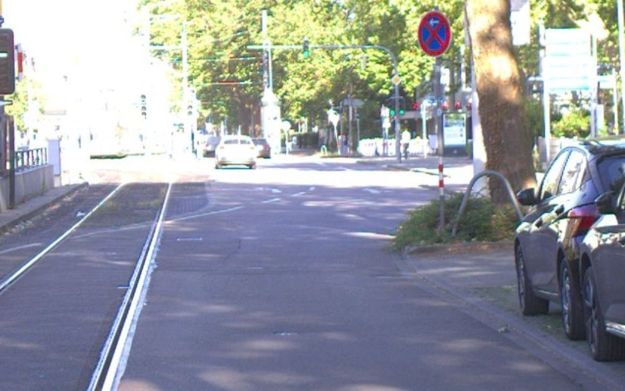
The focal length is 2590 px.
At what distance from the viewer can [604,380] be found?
15611mm

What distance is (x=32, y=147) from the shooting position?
5154cm

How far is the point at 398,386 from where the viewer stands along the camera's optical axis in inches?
599

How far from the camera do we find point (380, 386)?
50.0 ft

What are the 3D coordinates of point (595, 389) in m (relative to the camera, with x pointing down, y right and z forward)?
(1.11, 1.63, 15.06)

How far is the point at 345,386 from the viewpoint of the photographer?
1528 cm

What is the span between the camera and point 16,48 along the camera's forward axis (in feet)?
168

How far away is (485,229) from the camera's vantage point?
1295 inches

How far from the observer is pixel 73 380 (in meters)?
15.6

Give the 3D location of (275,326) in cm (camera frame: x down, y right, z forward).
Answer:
(98, -28, 1953)

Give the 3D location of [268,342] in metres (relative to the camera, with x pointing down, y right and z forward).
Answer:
(1.03, -0.31, 18.29)

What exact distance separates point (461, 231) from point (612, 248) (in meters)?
15.8

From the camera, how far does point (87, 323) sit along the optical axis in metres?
20.2
